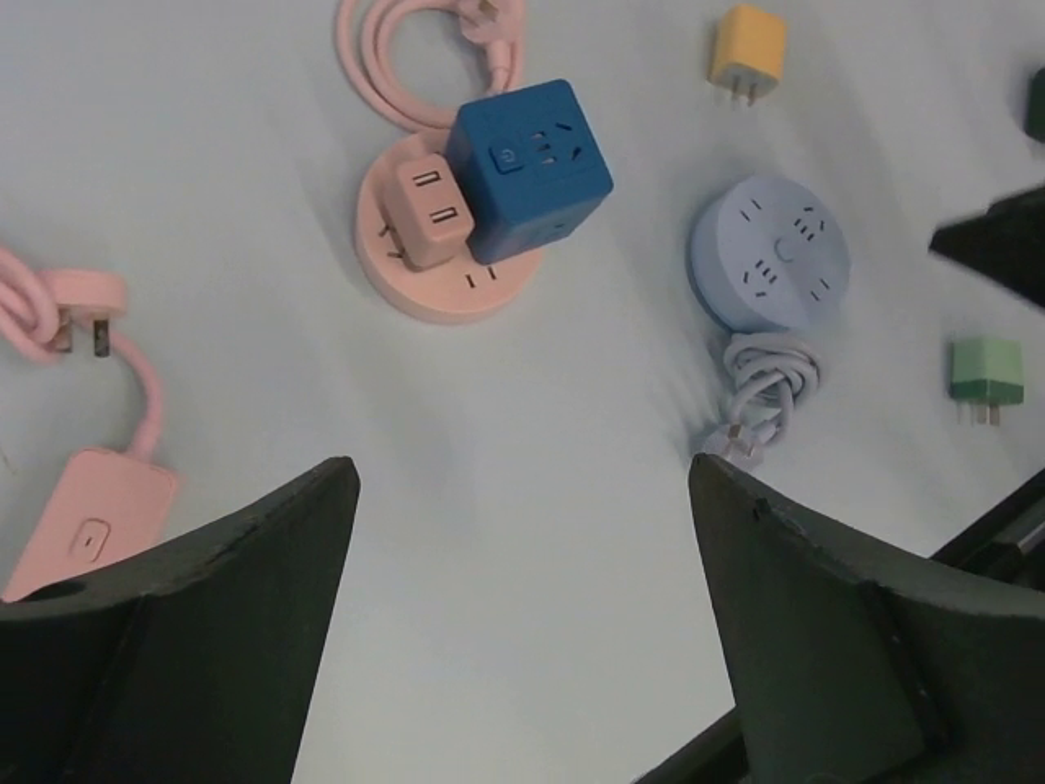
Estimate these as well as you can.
If the robot was trying to centre the plug located at [753, 33], did its aim overshoot to the left?
=> Yes
Suppose the plug located at [753, 33] and the blue cube socket located at [524, 155] trade spots. Would the plug located at [753, 33] then be the one farther right in the image?
=> No
Turn this picture upside down. Is the blue cube socket located at [524, 155] then on the left or right of the small pink adapter located at [110, 502]?
=> Left
